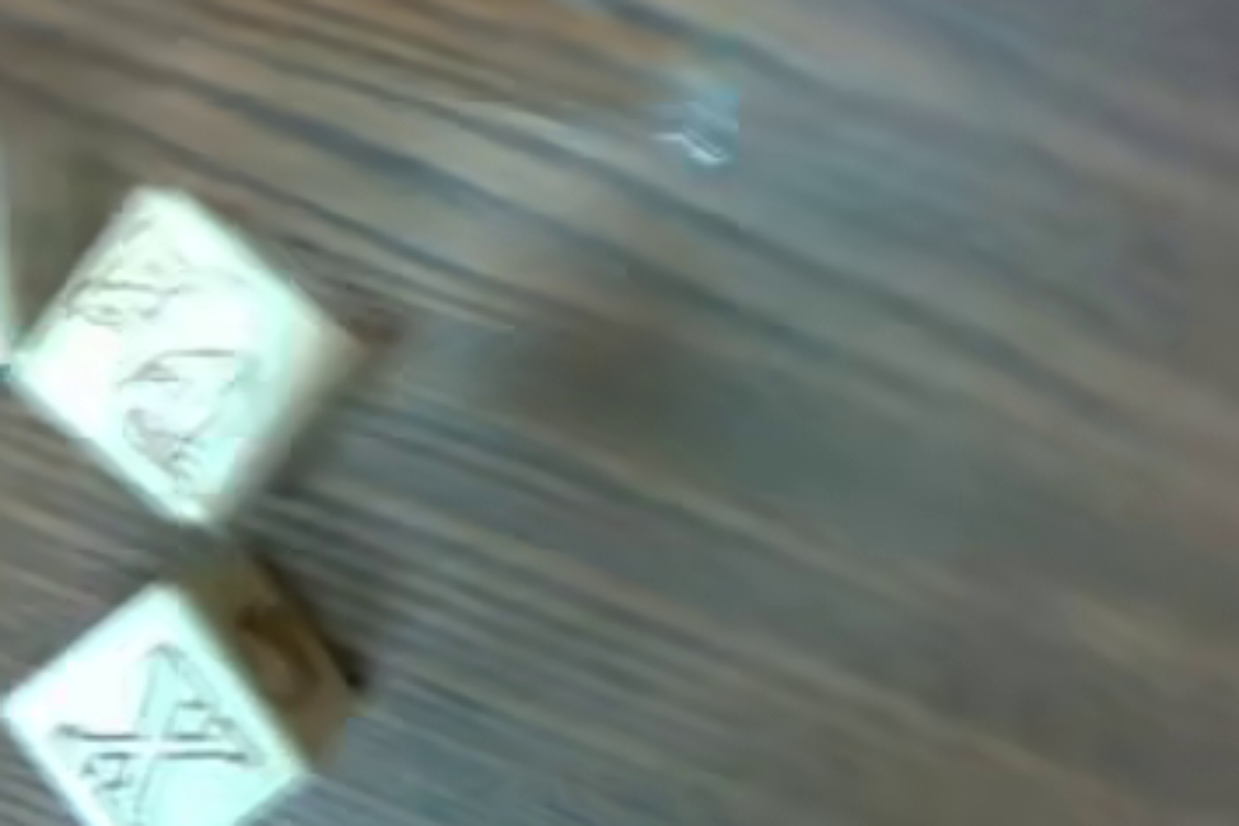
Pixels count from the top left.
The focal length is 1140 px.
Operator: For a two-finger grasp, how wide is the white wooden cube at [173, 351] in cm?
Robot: 3.2 cm.
